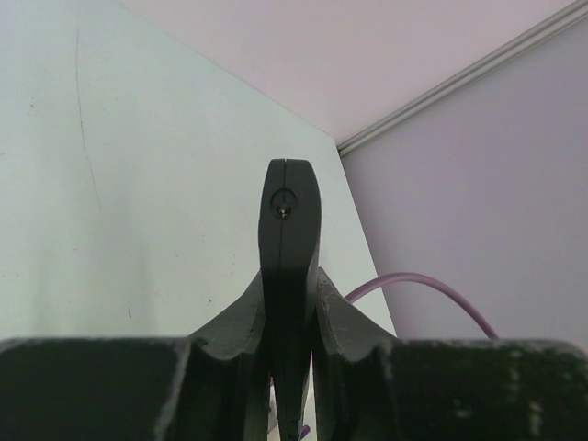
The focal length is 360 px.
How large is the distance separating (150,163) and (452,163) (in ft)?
2.30

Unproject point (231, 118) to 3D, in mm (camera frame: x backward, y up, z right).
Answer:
(-643, 187, -117)

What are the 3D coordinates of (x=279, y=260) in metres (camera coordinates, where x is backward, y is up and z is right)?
(-0.081, -0.008, -0.004)

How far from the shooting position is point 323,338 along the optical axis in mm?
82

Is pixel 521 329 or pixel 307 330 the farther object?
pixel 521 329

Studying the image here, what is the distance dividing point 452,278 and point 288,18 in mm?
649

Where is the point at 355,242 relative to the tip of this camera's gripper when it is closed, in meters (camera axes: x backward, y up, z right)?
(-0.696, -0.026, 0.138)

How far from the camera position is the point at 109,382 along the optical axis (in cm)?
3.2

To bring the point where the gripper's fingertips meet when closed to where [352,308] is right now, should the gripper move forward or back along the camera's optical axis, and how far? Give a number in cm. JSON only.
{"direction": "back", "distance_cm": 4.7}

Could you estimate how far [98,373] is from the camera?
32 mm

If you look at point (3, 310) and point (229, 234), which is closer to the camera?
point (3, 310)

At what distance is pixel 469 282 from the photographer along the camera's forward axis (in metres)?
0.81

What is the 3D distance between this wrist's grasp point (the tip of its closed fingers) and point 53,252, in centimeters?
28.6

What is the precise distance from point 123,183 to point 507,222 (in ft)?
2.48

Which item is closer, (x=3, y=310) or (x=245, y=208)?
(x=3, y=310)

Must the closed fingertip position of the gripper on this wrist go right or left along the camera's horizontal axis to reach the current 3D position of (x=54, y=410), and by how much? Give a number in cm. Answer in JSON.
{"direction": "left", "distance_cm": 1.9}

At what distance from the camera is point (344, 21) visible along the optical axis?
2.132ft

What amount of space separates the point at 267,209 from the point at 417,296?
0.86 m

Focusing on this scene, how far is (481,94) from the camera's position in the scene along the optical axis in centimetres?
84.8

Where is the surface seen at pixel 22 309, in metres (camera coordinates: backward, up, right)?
(-0.292, -0.071, -0.226)

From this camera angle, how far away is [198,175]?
0.52 meters

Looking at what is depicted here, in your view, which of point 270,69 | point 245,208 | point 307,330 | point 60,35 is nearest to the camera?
point 307,330

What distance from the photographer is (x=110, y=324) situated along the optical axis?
342mm

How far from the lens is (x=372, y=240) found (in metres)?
0.97

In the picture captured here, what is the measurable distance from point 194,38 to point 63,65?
0.25 meters

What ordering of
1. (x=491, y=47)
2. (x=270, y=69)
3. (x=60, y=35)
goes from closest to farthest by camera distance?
(x=60, y=35), (x=270, y=69), (x=491, y=47)

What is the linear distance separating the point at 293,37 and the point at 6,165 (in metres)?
0.51
